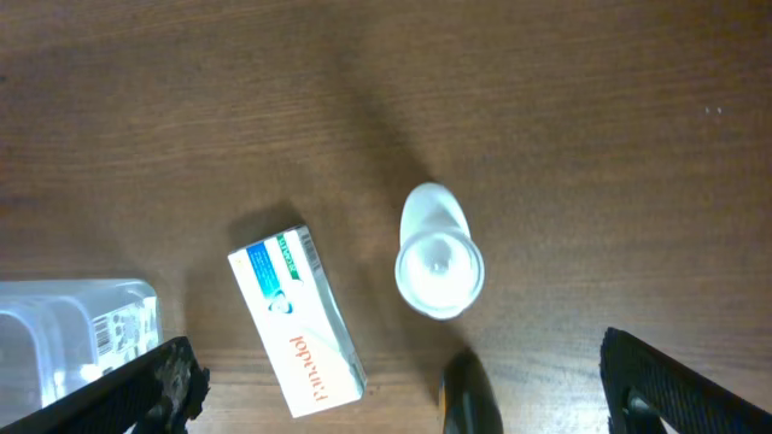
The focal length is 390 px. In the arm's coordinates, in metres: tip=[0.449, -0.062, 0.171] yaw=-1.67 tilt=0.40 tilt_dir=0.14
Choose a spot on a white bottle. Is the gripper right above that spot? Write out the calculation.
White bottle: pixel (438, 269)
Spot straight below the gripper: (409, 255)
Offset right in the image ≈ 0.015 m
Offset up in the image ≈ 0.014 m, ignoring height (the point only appears below the landing spot because of the viewpoint)
Image right, in the arm's axes = (cos(yaw), sin(yaw)) = (cos(-1.67), sin(-1.67)) = (-0.099, -0.995)
Image up, in the arm's axes = (-sin(yaw), cos(yaw)) = (0.995, -0.099)
Move = offset right × image right + offset up × image up = 0.015 × (-0.099, -0.995) + 0.014 × (0.995, -0.099) = (0.012, -0.016) m
New position = tip + move = (0.449, -0.062) + (0.012, -0.016) = (0.461, -0.078) m
Distance to move = √(0.012² + (-0.016)²) = 0.02000 m
Lined up (within 0.02 m)? 0.02000 ≥ 0.02, so no
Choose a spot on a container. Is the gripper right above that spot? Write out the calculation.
Container: pixel (79, 324)
Spot straight below the gripper: (409, 255)
Offset right in the image ≈ -0.186 m
Offset up in the image ≈ -0.035 m
Image right, in the arm's axes = (cos(yaw), sin(yaw)) = (cos(-1.67), sin(-1.67)) = (-0.099, -0.995)
Image up, in the arm's axes = (-sin(yaw), cos(yaw)) = (0.995, -0.099)
Move = offset right × image right + offset up × image up = -0.186 × (-0.099, -0.995) + (-0.035) × (0.995, -0.099) = (-0.016, 0.189) m
New position = tip + move = (0.449, -0.062) + (-0.016, 0.189) = (0.433, 0.127) m
Distance to move = √((-0.016)² + 0.189²) = 0.190 m
Lined up (within 0.02 m)? 0.190 ≥ 0.02, so no
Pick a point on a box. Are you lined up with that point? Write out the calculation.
Box: pixel (278, 265)
Spot straight below the gripper: (409, 255)
Offset right in the image ≈ -0.085 m
Offset up in the image ≈ -0.005 m
Image right, in the arm's axes = (cos(yaw), sin(yaw)) = (cos(-1.67), sin(-1.67)) = (-0.099, -0.995)
Image up, in the arm's axes = (-sin(yaw), cos(yaw)) = (0.995, -0.099)
Move = offset right × image right + offset up × image up = -0.085 × (-0.099, -0.995) + (-0.005) × (0.995, -0.099) = (0.003, 0.085) m
New position = tip + move = (0.449, -0.062) + (0.003, 0.085) = (0.452, 0.023) m
Distance to move = √(0.003² + 0.085²) = 0.085 m
Lined up (within 0.02 m)? 0.085 ≥ 0.02, so no
